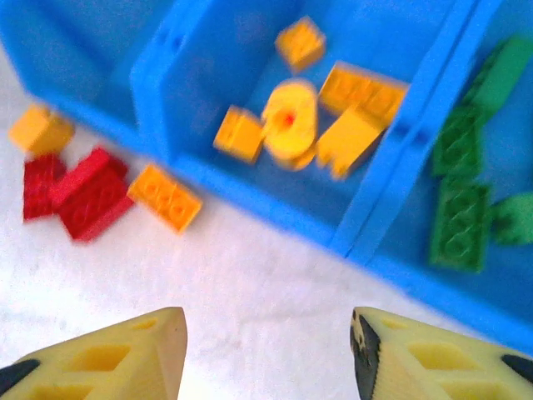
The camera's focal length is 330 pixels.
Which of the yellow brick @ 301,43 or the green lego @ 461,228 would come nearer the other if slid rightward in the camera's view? the yellow brick
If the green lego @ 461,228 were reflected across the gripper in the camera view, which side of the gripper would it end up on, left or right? left
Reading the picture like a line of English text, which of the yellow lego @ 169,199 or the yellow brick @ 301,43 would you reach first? the yellow lego
